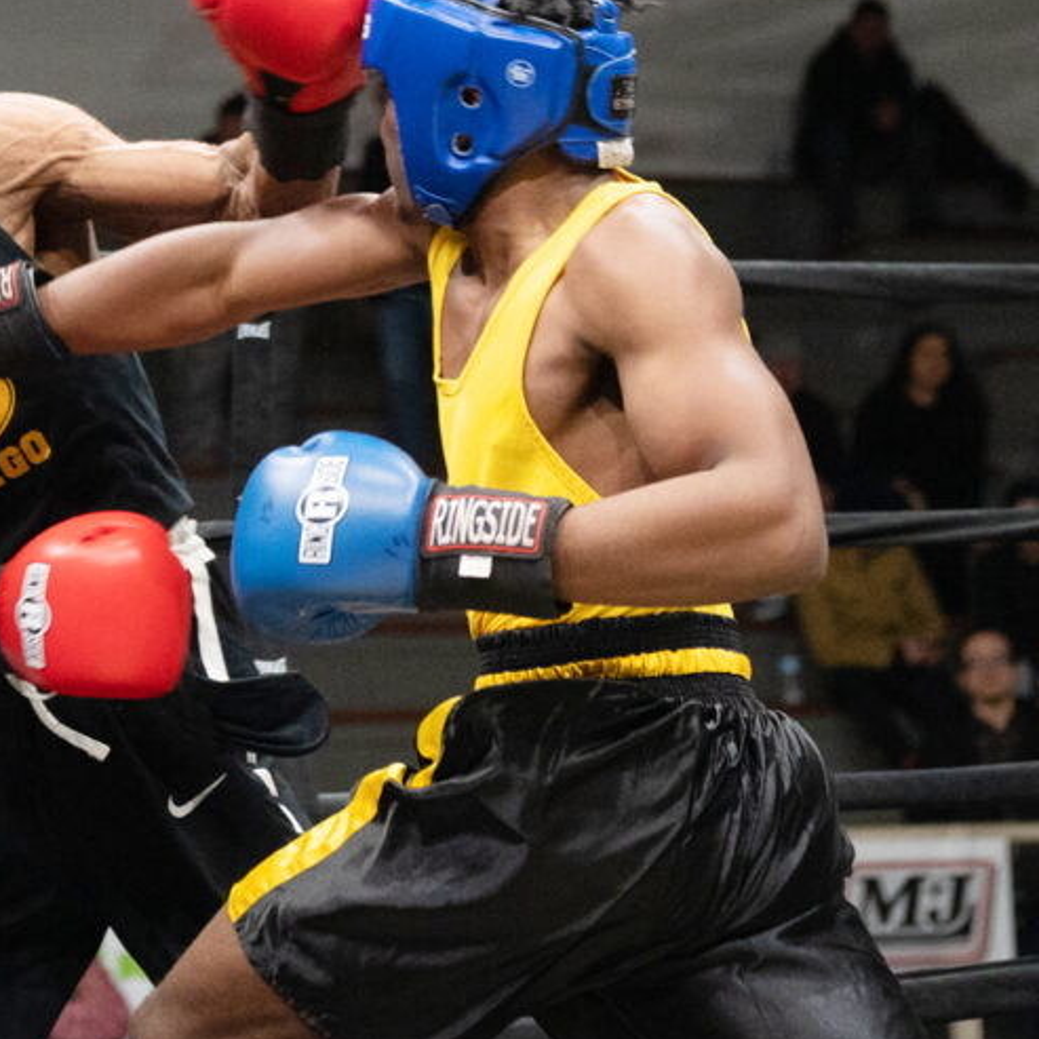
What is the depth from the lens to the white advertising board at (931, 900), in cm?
657.4
